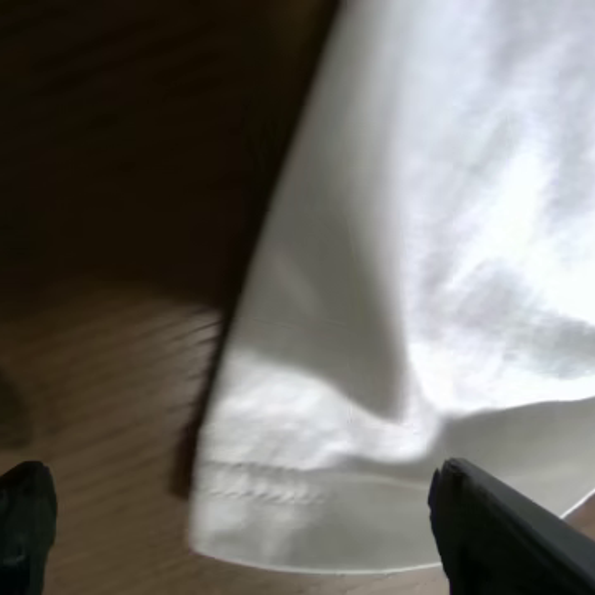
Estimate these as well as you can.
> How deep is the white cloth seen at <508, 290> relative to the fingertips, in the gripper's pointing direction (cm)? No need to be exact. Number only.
3
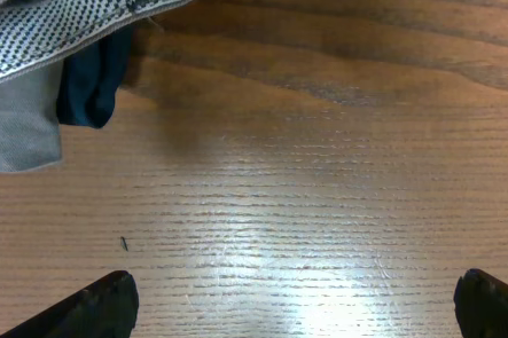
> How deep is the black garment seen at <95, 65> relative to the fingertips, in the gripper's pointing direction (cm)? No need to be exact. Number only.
5
